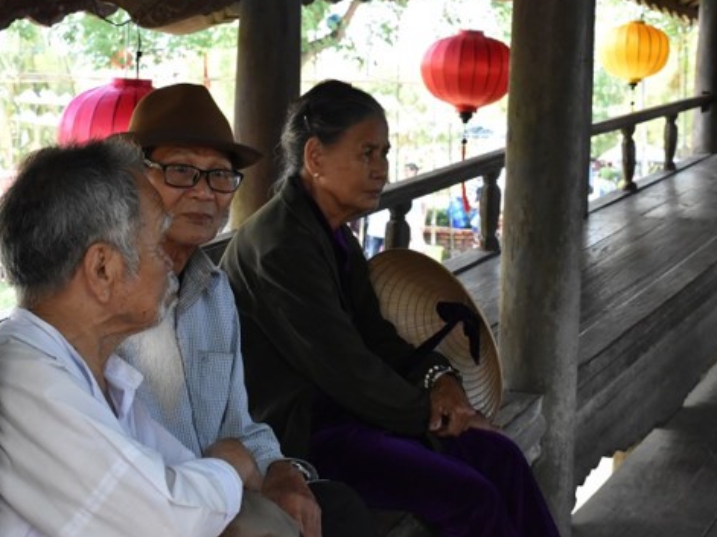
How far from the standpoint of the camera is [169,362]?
2417 mm

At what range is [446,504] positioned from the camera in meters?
2.81

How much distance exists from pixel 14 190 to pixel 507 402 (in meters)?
1.96

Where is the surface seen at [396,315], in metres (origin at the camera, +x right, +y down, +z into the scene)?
(0.09, 0.11, 3.32)

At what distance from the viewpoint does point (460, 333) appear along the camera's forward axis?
3.44 meters

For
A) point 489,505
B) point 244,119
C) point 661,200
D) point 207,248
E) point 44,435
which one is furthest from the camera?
point 661,200

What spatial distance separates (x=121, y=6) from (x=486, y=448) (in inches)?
108

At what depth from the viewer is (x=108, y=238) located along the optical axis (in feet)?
6.06

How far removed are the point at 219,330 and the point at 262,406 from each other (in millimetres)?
372

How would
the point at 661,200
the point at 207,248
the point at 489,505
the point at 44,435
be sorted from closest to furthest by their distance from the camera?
the point at 44,435 → the point at 489,505 → the point at 207,248 → the point at 661,200

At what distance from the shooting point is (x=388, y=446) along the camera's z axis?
287 cm

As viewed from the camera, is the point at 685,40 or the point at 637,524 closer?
the point at 637,524

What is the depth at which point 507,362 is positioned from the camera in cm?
375

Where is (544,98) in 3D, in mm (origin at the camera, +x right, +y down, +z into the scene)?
(464, -426, 3526)

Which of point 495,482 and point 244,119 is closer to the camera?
point 495,482

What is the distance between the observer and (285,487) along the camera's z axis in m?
2.36

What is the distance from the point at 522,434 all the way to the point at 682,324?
6.45 ft

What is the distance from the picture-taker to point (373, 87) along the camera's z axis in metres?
17.9

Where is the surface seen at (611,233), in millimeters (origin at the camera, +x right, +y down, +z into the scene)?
(1243, -172, 6958)

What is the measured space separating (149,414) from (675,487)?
8.99 feet

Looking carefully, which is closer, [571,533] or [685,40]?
[571,533]

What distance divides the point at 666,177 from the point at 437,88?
1693 mm

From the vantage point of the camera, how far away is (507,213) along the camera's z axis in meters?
3.70
